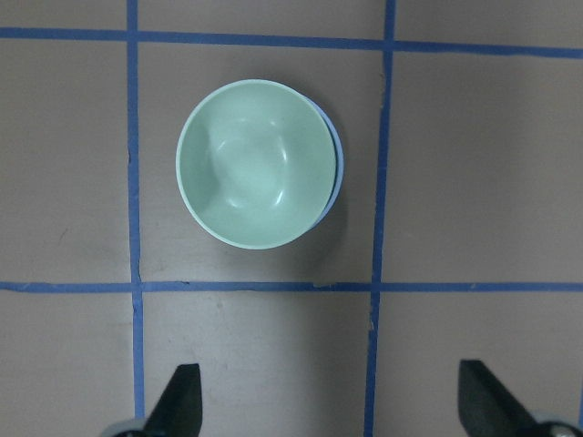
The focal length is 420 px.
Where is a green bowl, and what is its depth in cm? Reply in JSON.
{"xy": [256, 155], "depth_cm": 40.2}
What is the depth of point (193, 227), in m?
0.419
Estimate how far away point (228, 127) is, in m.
0.386
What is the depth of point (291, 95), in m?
0.352
